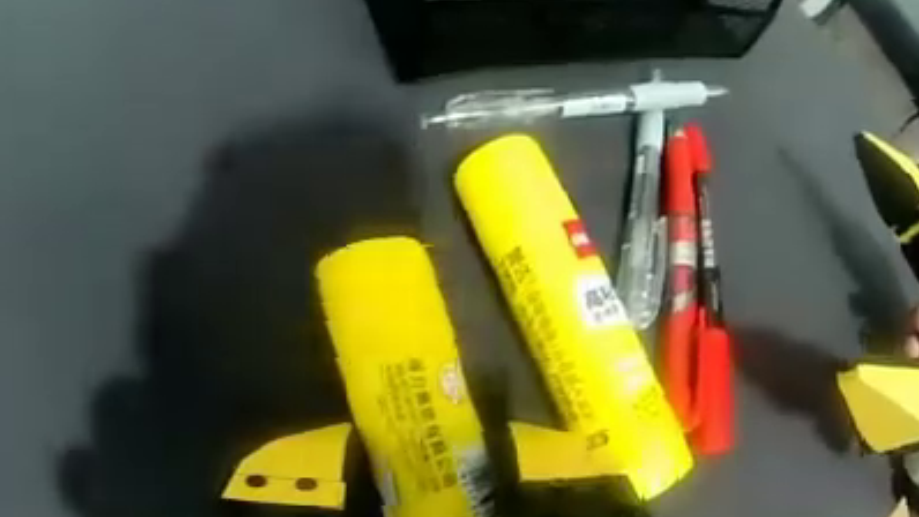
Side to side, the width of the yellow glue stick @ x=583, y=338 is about 0.03 m.
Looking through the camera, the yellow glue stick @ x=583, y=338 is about 0.12 m away.
